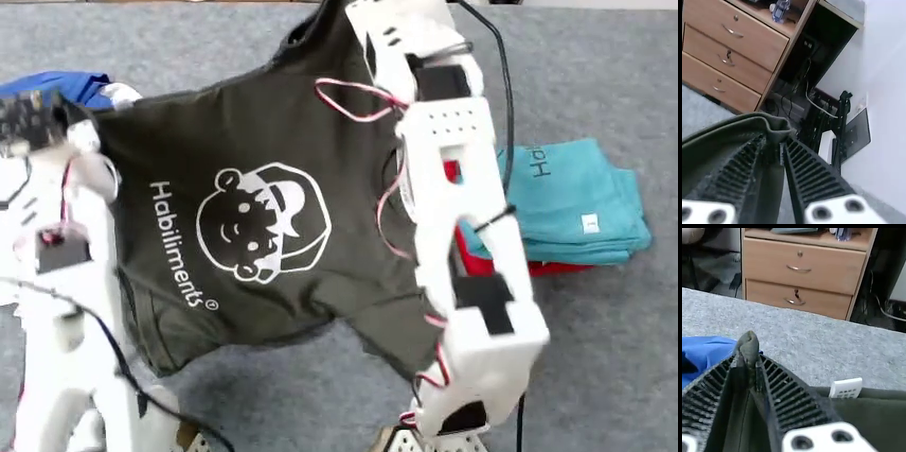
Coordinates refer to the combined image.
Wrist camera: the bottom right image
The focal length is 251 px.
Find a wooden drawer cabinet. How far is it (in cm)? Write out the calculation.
Position in the image: (806, 264)
Edges: (744, 257), (859, 273)
Size in pixels = √((859 - 744)² + (273 - 257)²) = 116 px
Real size ≈ 48.2 cm
Depth = focal length × real size / size in pixels = 251 × 48.2 / 116 = 104.3 cm
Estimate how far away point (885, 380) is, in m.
0.309
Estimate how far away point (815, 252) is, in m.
1.001
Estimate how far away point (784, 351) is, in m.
0.359
